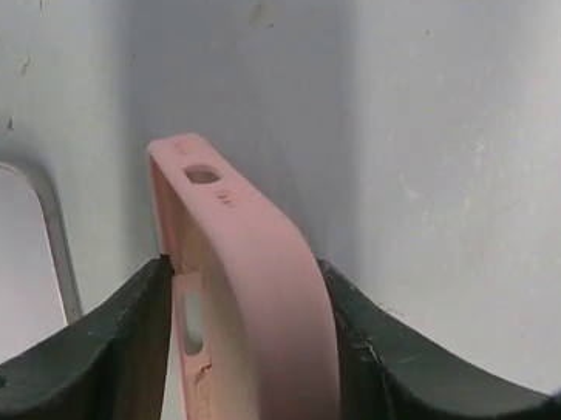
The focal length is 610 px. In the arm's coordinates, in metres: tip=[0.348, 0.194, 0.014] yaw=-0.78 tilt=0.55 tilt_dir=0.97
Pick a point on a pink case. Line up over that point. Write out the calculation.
Pink case: at (258, 363)
Going straight down, the gripper lands at: (238, 274)
Error right in the image ≈ 0.011 m
Error up in the image ≈ 0.016 m (measured in the arm's xy plane; from this camera angle, the point appears below the landing spot)
Image right, in the arm's axes = (cos(yaw), sin(yaw)) = (cos(-0.78), sin(-0.78)) = (0.711, -0.703)
Image up, in the arm's axes = (-sin(yaw), cos(yaw)) = (0.703, 0.711)
Move = error right × image right + error up × image up = 0.011 × (0.711, -0.703) + 0.016 × (0.703, 0.711) = (0.019, 0.004) m
Target = tip + move = (0.348, 0.194) + (0.019, 0.004) = (0.367, 0.198) m
Distance to move = √(0.019² + 0.004²) = 0.019 m
Lined up before moving (within 0.02 m)? 0.019 < 0.02, so yes
